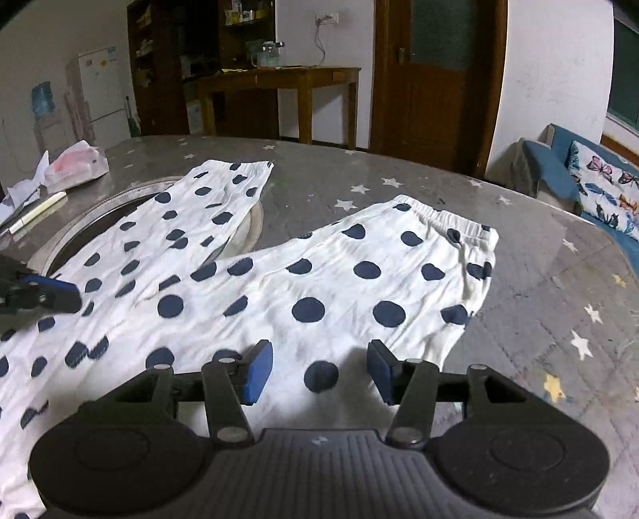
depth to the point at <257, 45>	6 ft
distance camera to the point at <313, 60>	6 ft
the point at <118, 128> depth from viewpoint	8 ft
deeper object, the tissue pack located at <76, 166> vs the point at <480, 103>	the point at <480, 103>
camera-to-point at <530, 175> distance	3 ft
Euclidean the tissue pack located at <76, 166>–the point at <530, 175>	5 ft
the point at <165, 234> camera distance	1 ft
